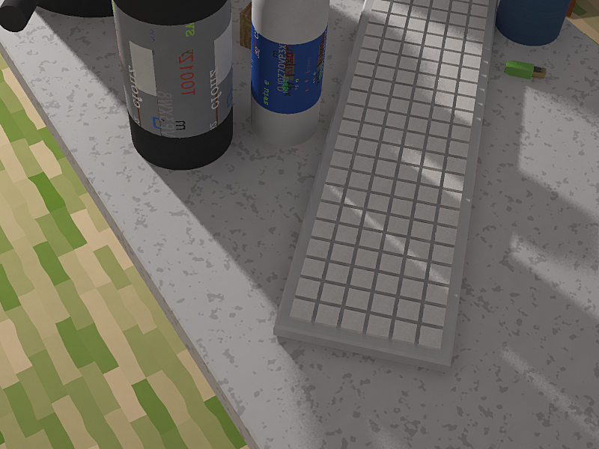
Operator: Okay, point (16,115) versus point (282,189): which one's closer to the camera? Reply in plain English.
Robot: Point (282,189) is nearer.
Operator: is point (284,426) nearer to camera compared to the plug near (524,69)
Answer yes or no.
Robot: Yes.
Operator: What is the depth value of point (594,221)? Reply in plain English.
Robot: It's about 28.9 inches away.
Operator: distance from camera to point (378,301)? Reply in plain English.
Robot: Somewhere near 25.8 inches.
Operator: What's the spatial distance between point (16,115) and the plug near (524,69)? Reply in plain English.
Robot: They're about 58.1 inches apart.
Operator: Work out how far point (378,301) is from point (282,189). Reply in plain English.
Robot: Estimated: 5.5 inches.
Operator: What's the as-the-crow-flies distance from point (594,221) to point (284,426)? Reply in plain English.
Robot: That's roughly 12.5 inches.
